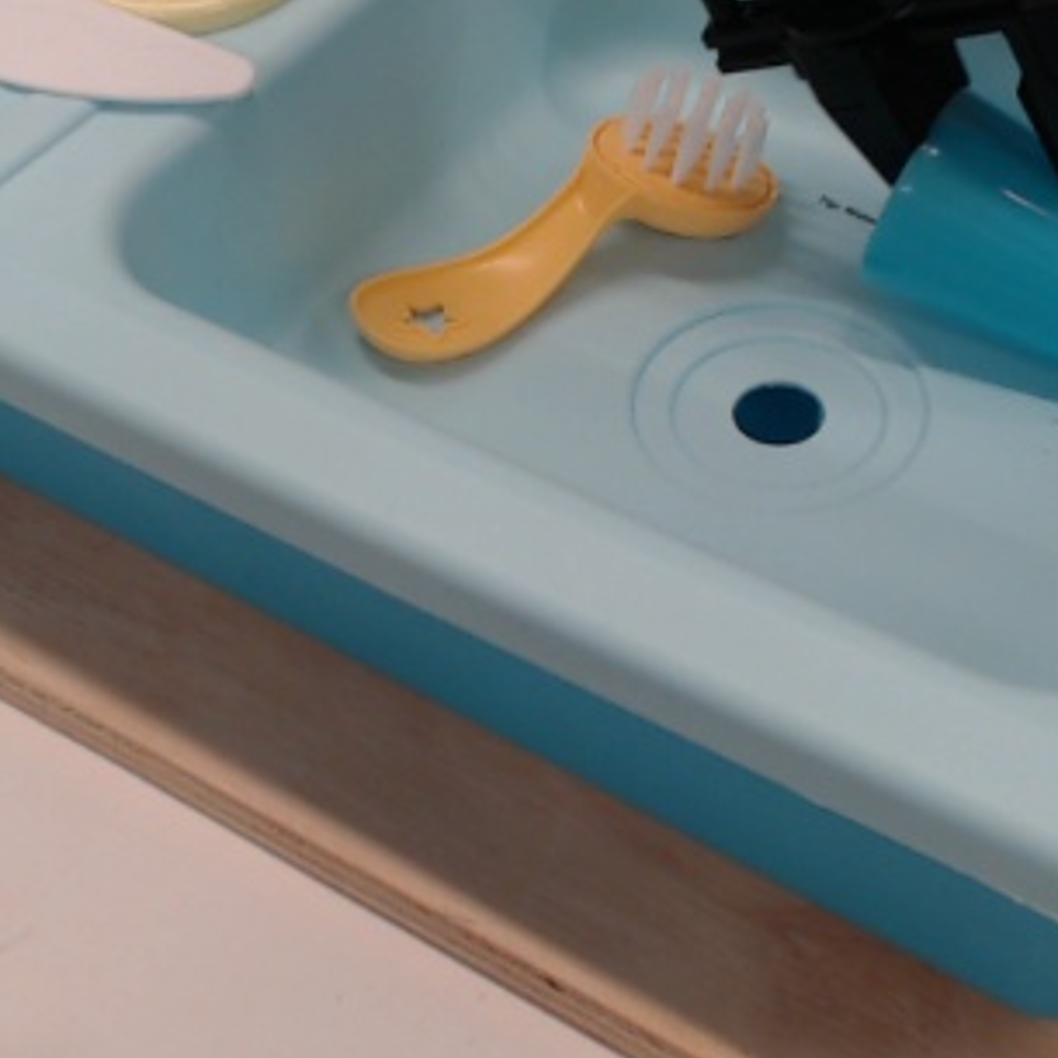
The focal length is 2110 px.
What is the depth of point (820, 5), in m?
0.38
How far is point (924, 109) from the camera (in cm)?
40.5
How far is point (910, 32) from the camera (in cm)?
38.5
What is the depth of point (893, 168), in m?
0.40
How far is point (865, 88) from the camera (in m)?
0.39
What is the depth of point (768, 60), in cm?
40.2
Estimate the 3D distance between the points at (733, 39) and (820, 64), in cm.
2.3
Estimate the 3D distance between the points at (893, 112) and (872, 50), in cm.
1.5
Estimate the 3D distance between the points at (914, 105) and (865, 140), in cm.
1.3
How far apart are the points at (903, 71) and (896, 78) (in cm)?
0.8
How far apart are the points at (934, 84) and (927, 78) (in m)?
0.003
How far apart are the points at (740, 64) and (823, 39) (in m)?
0.03
